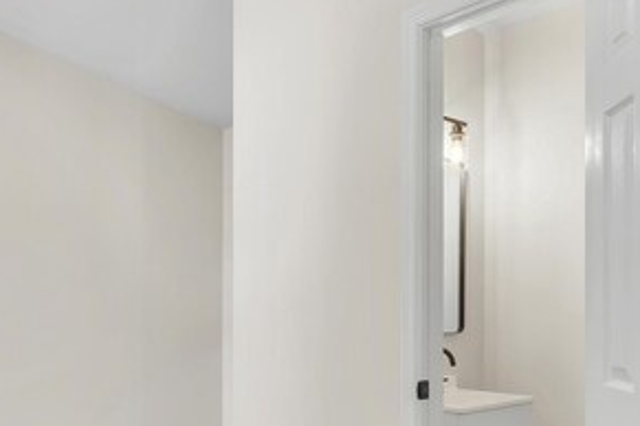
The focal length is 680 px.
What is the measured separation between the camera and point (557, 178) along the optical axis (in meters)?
3.11

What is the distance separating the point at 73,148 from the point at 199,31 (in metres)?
1.15

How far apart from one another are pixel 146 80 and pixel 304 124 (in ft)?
6.77

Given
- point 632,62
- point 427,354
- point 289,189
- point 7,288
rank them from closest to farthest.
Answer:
point 632,62, point 427,354, point 289,189, point 7,288

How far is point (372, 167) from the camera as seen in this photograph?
7.72ft

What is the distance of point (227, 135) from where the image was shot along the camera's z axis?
4.98 meters

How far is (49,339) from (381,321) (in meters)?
2.62

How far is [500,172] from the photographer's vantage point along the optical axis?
3362mm

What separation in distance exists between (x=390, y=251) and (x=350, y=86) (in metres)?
0.62

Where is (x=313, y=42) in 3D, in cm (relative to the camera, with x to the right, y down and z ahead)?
(-2, -63, 268)

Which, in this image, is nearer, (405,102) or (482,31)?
(405,102)

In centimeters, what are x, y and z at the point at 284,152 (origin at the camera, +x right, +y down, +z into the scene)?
(-14, -23, 275)

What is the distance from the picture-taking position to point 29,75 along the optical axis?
4197 mm

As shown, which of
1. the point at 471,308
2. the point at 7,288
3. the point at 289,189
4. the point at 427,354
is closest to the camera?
the point at 427,354

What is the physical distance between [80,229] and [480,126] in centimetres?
247

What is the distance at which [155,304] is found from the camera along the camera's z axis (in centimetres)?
453

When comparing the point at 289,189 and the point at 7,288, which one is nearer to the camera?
the point at 289,189

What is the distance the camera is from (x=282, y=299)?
269 cm

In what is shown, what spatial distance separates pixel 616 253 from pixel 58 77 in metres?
3.85

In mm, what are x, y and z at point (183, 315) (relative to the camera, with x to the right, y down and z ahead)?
(-936, 712, 4661)

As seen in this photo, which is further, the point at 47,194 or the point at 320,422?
the point at 47,194

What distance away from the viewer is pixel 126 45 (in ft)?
13.2

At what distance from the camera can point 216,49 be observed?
3.96 metres
